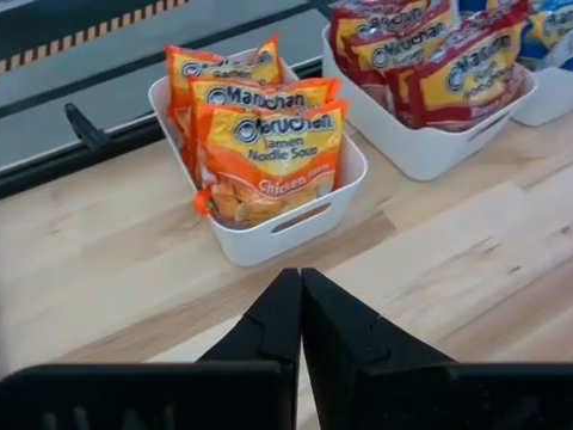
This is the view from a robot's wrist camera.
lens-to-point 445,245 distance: 39.2 cm.
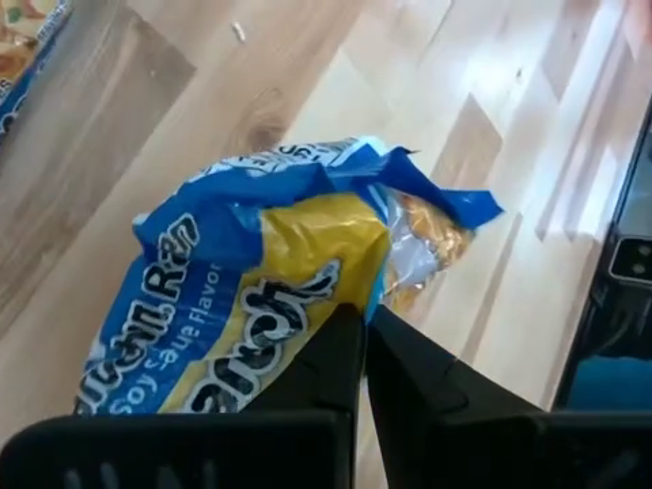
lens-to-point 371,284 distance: 10.3 cm.
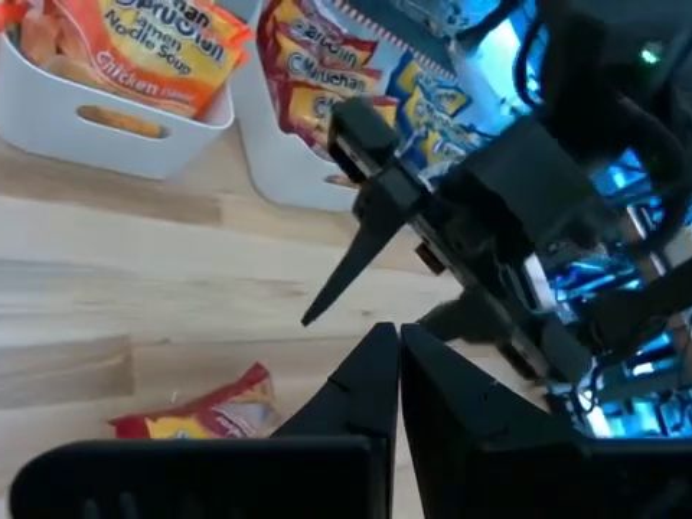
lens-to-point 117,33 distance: 29.8 cm.
